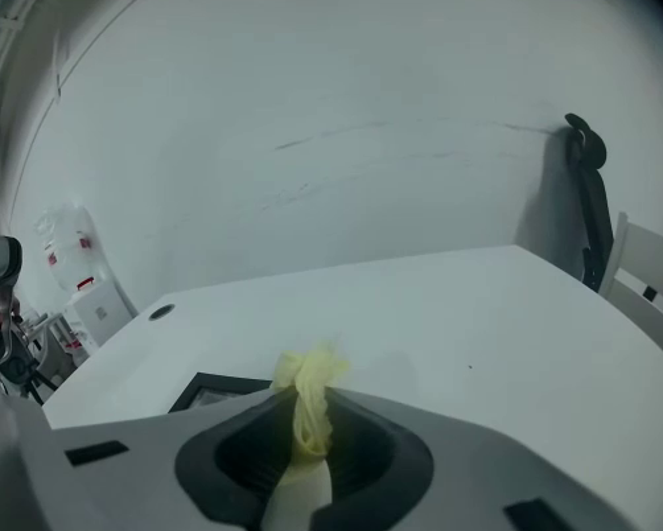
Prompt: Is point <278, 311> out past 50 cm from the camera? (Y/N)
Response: N

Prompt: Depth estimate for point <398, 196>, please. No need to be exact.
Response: About 57 cm

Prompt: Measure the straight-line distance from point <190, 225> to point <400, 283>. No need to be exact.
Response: About 73 cm

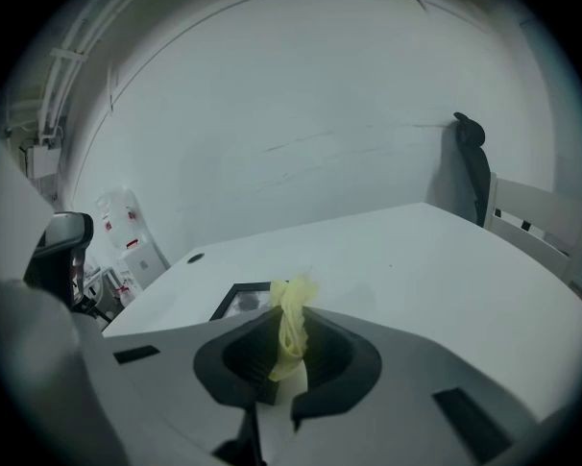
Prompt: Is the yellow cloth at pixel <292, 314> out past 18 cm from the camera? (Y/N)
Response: N

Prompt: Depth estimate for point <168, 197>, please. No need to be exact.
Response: About 76 cm

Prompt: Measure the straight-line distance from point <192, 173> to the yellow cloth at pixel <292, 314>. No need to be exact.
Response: About 89 cm

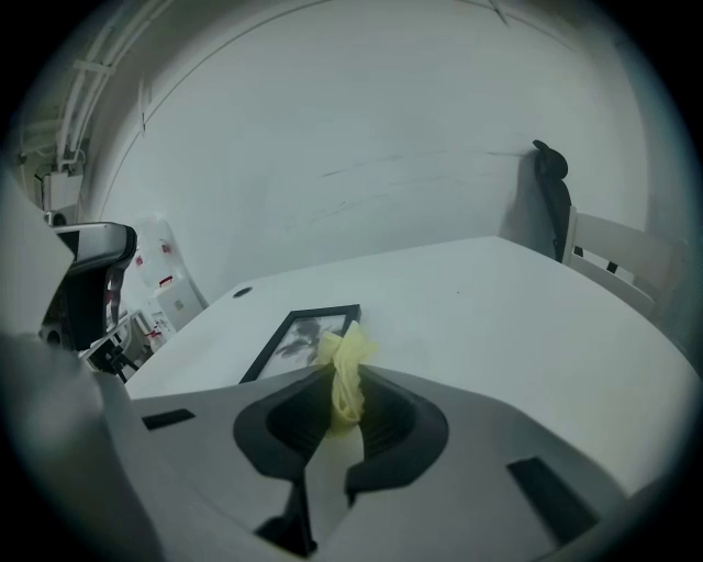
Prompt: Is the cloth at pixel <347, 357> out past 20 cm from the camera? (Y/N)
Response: N

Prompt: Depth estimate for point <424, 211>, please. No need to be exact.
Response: About 63 cm

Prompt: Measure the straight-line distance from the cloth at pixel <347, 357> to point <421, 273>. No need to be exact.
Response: About 25 cm

